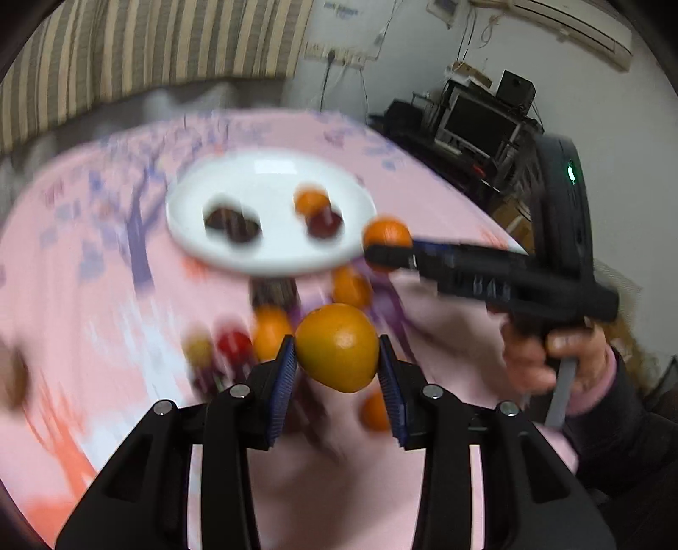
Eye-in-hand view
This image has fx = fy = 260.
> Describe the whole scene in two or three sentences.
A black two-jawed gripper holds a round orange fruit above a table with a pink patterned cloth, where more small fruit-like items lie on and around a white plate. On the right, a person's hand holds a second black gripper device that has another orange round item at its tip. Behind the table are a striped curtain, a dark desk with a screen, and a wall-mounted air conditioner.
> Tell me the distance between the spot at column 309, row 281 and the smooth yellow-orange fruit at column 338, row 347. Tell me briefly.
Roughly 6.0 inches in a straight line.
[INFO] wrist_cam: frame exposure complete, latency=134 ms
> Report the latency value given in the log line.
134 ms
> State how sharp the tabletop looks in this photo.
Blurry, with visible motion blur
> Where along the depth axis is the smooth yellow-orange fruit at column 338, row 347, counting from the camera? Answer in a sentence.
That's 4.2 inches.
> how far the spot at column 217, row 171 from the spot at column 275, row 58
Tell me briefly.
Roughly 30.8 inches in a straight line.
